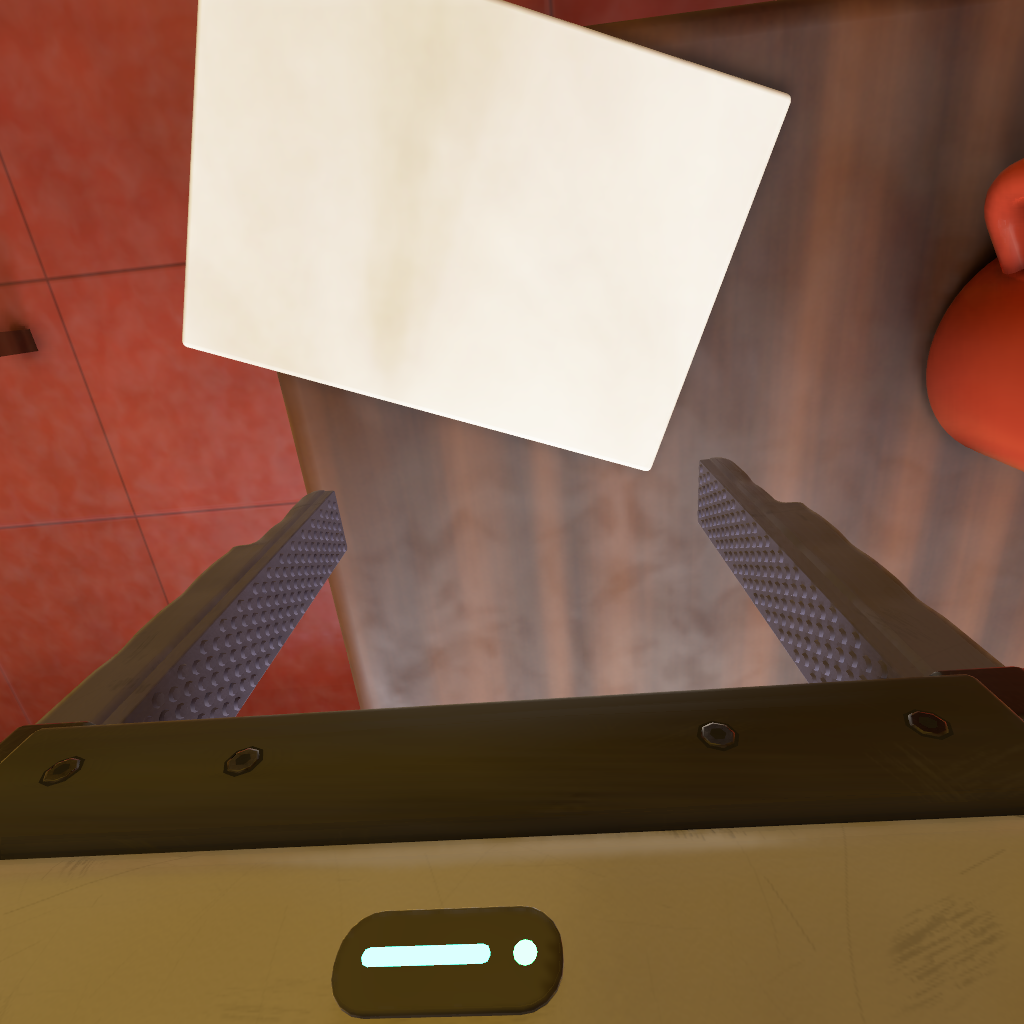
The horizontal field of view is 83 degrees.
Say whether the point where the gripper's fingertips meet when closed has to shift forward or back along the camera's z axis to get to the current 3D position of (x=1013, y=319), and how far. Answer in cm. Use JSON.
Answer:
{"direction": "back", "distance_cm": 2.0}

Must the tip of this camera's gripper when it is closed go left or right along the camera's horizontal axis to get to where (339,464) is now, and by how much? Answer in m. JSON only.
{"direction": "left", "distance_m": 0.078}

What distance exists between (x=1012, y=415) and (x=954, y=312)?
50 mm

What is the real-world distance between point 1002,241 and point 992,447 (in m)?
0.070

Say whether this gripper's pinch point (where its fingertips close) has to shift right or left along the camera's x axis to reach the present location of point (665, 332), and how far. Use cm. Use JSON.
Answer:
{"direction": "right", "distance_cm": 5.8}

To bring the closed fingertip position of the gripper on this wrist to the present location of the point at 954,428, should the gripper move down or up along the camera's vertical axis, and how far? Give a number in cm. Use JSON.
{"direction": "up", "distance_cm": 3.1}

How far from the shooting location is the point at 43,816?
67mm

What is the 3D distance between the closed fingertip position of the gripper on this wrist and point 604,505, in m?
0.063

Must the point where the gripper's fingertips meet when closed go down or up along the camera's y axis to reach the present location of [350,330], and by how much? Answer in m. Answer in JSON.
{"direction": "up", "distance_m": 0.069}

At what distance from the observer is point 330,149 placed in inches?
8.04

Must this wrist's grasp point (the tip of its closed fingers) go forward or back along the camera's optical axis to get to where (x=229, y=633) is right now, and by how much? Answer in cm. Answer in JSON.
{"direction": "back", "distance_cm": 7.4}

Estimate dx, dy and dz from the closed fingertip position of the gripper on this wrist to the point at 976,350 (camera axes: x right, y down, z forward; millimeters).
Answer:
(160, -54, -7)

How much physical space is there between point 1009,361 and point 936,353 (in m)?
0.037

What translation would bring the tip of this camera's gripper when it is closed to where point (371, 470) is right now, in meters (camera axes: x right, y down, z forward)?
(-0.064, -0.016, 0.046)

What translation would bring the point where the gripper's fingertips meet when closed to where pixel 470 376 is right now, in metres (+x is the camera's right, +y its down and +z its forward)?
(-0.018, -0.053, 0.025)

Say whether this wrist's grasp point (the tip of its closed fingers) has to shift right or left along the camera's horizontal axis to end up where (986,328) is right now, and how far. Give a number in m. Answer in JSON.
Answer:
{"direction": "right", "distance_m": 0.161}

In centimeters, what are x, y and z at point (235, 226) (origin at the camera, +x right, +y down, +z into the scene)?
(-10.3, -10.6, 21.4)

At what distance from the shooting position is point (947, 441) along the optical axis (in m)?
0.242

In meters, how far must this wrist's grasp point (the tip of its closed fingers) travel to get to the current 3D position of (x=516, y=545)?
0.061

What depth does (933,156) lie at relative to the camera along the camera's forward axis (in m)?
0.204
